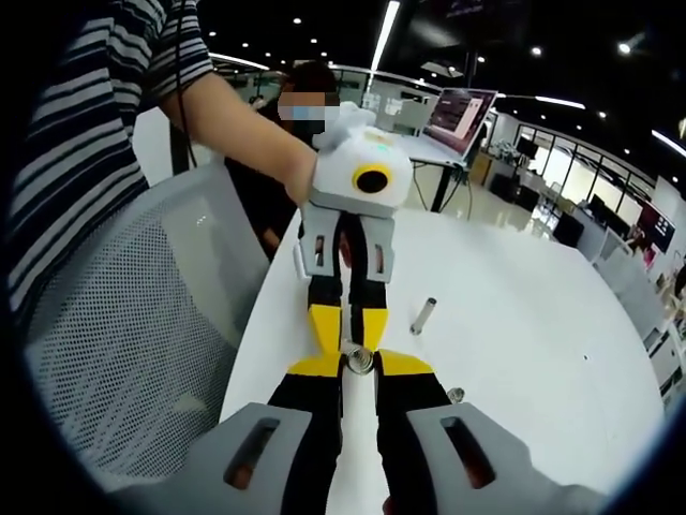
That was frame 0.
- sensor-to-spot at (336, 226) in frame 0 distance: 0.185 m
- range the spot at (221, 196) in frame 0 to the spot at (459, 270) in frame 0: 0.415 m
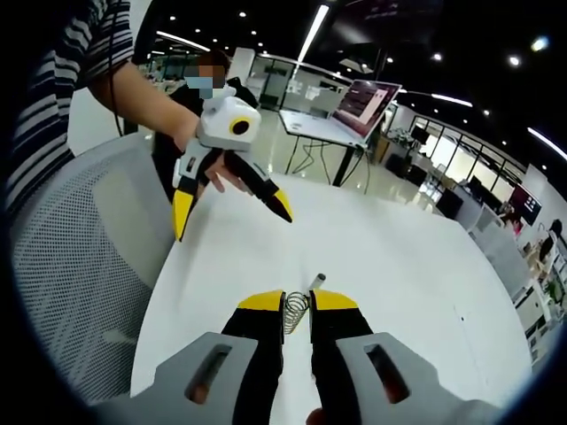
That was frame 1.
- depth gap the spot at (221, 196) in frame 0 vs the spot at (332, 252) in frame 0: 0.077 m
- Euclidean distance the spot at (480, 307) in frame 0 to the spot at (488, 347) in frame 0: 0.080 m
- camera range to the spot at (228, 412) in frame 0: 0.152 m
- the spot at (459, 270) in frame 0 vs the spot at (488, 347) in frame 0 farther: The spot at (459, 270) in frame 0
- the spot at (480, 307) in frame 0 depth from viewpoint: 0.324 m
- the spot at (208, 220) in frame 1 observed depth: 0.317 m
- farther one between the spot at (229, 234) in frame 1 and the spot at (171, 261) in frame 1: The spot at (229, 234) in frame 1
